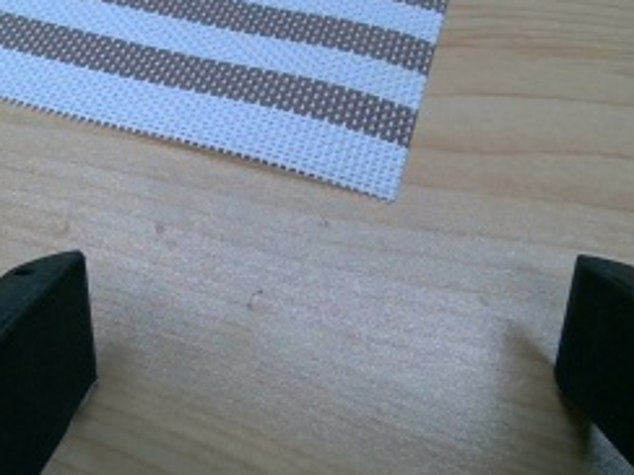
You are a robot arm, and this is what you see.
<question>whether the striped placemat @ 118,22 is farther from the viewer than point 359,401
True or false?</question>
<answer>true</answer>
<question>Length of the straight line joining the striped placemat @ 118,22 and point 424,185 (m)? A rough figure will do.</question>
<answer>approximately 0.09m</answer>
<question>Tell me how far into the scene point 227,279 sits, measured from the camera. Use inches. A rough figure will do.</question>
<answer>approximately 4in</answer>
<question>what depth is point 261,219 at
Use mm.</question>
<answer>approximately 115mm</answer>
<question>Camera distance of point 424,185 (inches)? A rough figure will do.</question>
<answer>approximately 5in</answer>
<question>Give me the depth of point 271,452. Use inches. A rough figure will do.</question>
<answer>approximately 4in</answer>
